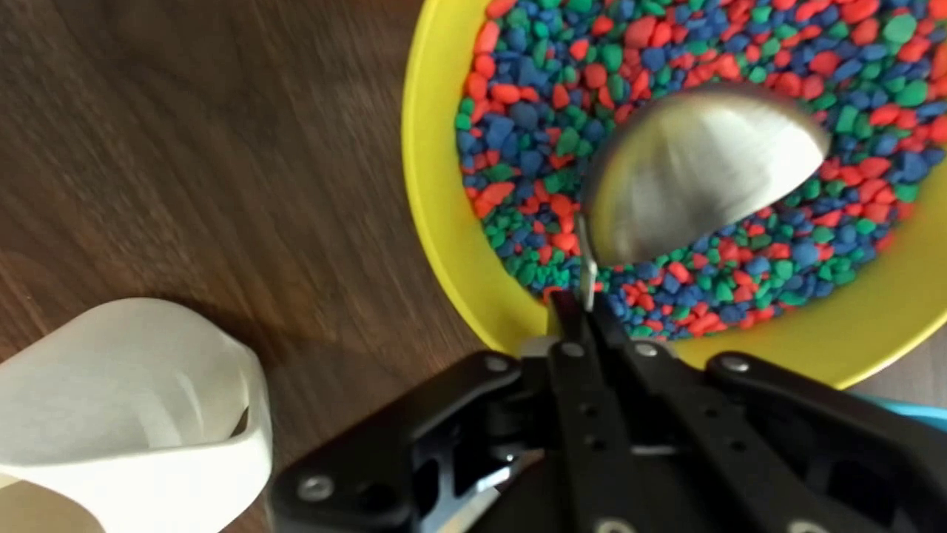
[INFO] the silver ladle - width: 3 cm
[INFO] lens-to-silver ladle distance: 13 cm
